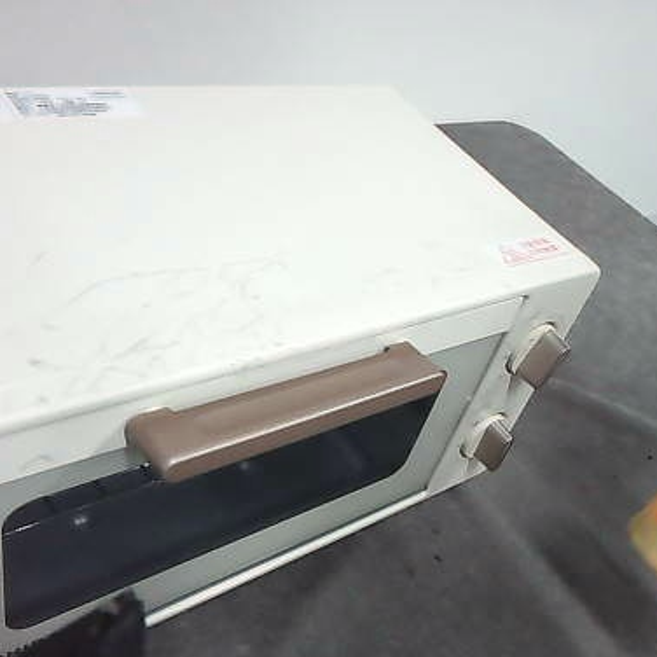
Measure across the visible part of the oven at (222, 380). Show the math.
True span ≈ 27.8 cm
Edges: (222, 89), (222, 593)
Apparent span = 593 - 89 = 504 px
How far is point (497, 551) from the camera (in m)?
0.550
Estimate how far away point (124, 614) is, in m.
0.117
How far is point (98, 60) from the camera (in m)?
0.688
